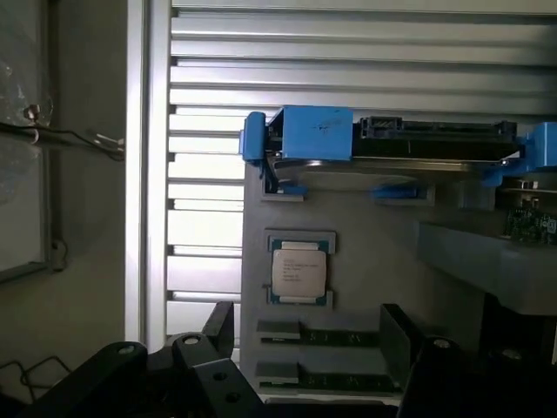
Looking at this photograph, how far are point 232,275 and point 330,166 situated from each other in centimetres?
17.7

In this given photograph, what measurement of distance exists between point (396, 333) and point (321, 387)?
0.579 feet

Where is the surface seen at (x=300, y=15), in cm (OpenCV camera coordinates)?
(1.9, -16.4, 28.2)

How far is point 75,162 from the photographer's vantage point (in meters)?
1.105

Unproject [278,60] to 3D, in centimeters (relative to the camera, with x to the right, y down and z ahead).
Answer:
(0.0, -12.8, 28.6)

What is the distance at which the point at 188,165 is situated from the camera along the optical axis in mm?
292

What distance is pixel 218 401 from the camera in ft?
0.240

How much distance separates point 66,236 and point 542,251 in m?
1.272

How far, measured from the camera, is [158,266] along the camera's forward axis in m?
0.296

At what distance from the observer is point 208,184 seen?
0.960 ft

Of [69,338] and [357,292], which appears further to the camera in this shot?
[69,338]

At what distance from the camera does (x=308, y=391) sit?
273 mm

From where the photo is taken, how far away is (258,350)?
0.283 metres

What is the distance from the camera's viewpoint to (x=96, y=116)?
1084mm

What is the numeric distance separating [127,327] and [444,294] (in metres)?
0.270

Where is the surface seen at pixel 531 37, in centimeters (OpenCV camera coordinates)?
(20.6, -14.3, 27.5)

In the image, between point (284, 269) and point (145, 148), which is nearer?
point (284, 269)

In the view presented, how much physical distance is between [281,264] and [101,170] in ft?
3.363

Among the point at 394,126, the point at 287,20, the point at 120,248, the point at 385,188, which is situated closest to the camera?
the point at 394,126

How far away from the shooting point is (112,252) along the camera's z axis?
3.665 ft

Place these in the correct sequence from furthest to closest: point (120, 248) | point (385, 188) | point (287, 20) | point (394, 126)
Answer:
point (120, 248) > point (287, 20) > point (385, 188) > point (394, 126)

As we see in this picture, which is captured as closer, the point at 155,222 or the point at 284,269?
the point at 284,269
